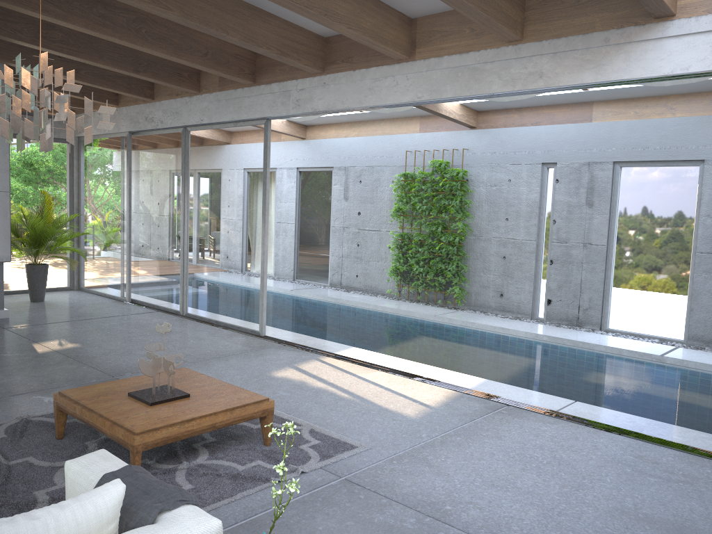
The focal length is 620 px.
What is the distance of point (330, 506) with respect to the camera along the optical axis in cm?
350

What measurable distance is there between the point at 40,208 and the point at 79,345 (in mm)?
3770

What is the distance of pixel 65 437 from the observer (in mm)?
4309

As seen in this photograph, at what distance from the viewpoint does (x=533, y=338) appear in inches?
344

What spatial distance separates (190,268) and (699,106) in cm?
732

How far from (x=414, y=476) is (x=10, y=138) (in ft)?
10.3

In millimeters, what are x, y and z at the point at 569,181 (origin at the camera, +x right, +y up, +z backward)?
(3226, 1290, -9335)

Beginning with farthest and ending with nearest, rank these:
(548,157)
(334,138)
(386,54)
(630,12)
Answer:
(334,138)
(548,157)
(386,54)
(630,12)

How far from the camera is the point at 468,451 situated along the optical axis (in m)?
4.38

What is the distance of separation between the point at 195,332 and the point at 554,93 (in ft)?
19.9

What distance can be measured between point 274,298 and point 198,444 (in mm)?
7245

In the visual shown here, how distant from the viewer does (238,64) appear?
7293mm

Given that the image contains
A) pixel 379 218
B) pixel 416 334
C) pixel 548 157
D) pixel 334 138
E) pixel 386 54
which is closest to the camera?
pixel 386 54

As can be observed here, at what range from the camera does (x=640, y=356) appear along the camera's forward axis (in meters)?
7.81

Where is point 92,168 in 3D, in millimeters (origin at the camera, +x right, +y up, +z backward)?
(-4540, 1697, -10636)

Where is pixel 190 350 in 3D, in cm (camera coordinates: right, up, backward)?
(-187, -95, -699)

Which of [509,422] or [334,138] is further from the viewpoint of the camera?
[334,138]

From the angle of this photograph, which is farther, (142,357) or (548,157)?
(548,157)

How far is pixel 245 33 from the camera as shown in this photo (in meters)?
5.91

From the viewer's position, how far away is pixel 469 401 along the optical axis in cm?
553

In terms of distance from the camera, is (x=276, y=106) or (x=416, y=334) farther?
(x=416, y=334)

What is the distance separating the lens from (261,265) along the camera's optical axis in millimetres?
7819

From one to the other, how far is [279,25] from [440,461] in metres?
4.46
